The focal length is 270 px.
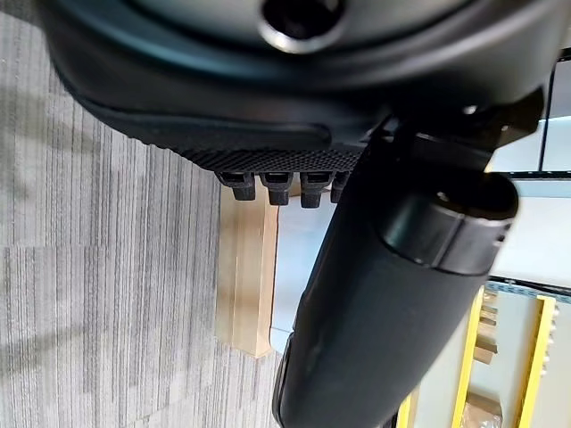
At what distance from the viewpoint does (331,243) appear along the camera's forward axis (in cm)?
7.1

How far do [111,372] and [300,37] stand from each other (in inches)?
35.22

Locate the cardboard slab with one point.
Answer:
(245, 276)

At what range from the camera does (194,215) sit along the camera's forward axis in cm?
78.3

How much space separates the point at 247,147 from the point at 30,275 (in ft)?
2.308

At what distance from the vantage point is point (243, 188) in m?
0.167

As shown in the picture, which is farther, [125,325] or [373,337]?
[125,325]

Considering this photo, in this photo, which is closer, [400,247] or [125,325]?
[400,247]

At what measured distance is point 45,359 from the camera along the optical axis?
0.572 meters

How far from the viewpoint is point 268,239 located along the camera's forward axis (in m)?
0.778

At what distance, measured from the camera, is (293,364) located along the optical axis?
0.274 feet

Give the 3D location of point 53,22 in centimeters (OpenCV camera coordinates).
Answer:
(-3.9, -3.2, 4.2)

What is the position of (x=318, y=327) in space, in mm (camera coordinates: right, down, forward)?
(6, 28, 73)

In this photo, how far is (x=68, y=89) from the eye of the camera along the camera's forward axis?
0.179 feet

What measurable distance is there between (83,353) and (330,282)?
807 mm

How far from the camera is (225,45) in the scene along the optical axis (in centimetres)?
4.3

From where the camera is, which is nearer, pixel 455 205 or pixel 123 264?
pixel 455 205

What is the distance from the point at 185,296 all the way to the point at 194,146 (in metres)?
0.837
